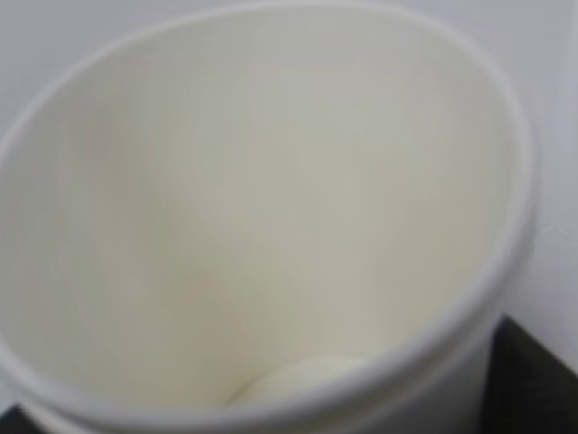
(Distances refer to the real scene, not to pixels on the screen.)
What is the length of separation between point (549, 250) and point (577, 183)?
0.029 meters

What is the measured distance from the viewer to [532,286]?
17.3cm

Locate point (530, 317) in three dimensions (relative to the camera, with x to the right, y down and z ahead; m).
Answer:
(0.058, 0.024, 0.166)

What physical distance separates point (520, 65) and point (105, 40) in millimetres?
193

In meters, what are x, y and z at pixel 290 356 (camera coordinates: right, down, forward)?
(0.000, 0.031, 0.155)

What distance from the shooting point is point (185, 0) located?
1.154ft

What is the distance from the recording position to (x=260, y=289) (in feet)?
0.464

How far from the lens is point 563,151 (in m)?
0.209

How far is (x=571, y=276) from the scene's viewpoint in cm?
17.3

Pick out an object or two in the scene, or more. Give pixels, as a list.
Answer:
- cup (255, 221)

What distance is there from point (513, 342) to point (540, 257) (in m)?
0.089

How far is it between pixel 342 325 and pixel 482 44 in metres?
0.162

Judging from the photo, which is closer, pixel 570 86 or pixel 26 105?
pixel 570 86

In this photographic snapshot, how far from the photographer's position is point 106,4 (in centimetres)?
36.6

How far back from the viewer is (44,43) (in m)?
0.344

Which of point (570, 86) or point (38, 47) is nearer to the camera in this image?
point (570, 86)

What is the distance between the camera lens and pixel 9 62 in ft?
1.098

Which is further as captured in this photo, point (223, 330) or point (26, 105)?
point (26, 105)
